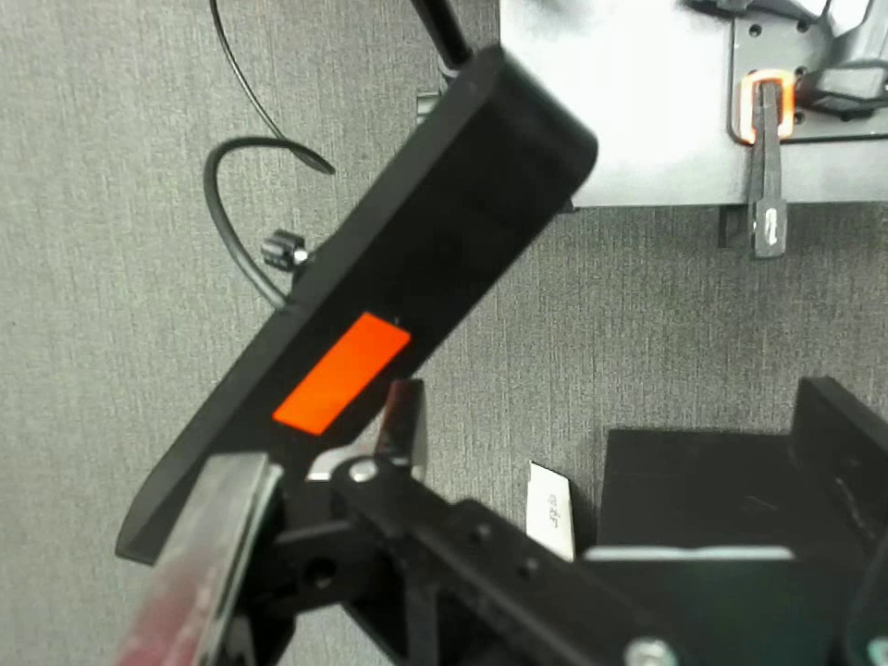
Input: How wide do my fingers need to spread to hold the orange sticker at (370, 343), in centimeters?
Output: Roughly 1.3 centimeters.
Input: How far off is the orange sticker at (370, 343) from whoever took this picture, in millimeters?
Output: 170 millimeters or so.
